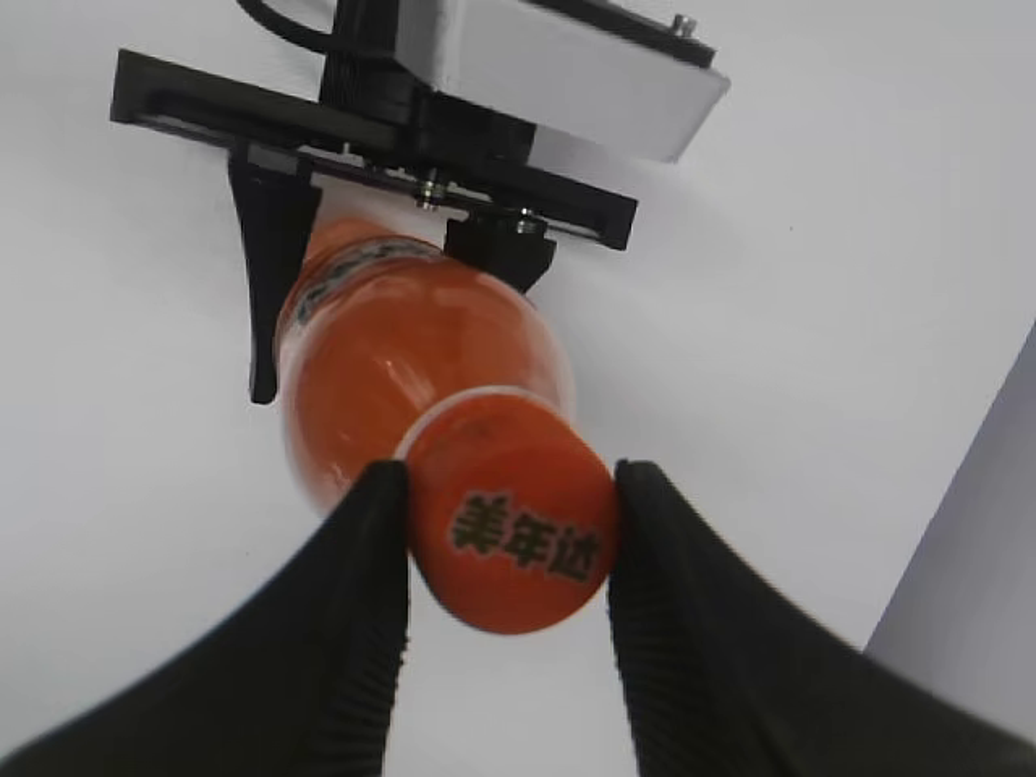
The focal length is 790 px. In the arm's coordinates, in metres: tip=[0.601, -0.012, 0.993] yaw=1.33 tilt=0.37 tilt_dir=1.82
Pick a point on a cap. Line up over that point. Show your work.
Cap: at (510, 543)
Going straight down, the gripper lands at: (514, 525)
Error right in the image ≈ -0.006 m
Error up in the image ≈ 0.006 m, ignoring height (the point only appears below the landing spot because of the viewpoint)
Image right, in the arm's axes = (cos(yaw), sin(yaw)) = (cos(1.33), sin(1.33)) = (0.238, 0.971)
Image up, in the arm's axes = (-sin(yaw), cos(yaw)) = (-0.971, 0.238)
Move = error right × image right + error up × image up = -0.006 × (0.238, 0.971) + 0.006 × (-0.971, 0.238) = (-0.007, -0.004) m
Target = tip + move = (0.601, -0.012) + (-0.007, -0.004) = (0.594, -0.016) m
Distance to move = √((-0.007)² + (-0.004)²) = 0.008 m
Lined up to begin with (within 0.02 m)? 0.008 < 0.02, so yes
